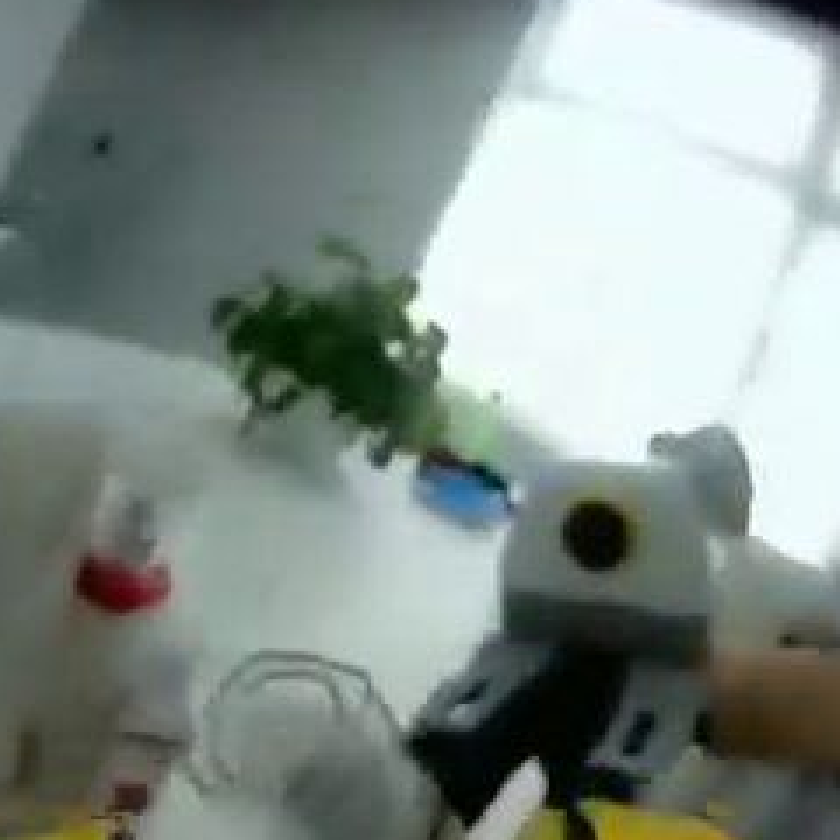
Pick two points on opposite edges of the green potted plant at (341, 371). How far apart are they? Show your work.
Real size ≈ 30.8 cm
Endpoints: (294, 282), (387, 458)
Apparent size = √((387 − 294)² + (458 − 282)²) = 199 px
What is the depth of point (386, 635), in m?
0.664
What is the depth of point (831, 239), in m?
2.008
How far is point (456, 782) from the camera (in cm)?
19.6
